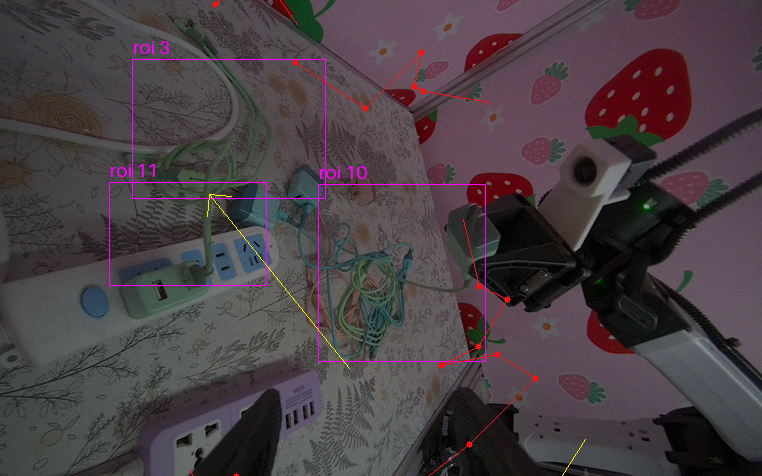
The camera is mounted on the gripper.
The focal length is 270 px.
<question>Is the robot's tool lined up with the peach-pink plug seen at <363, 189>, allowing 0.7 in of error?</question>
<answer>Nope</answer>
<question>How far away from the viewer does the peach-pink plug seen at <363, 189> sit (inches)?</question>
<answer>19</answer>
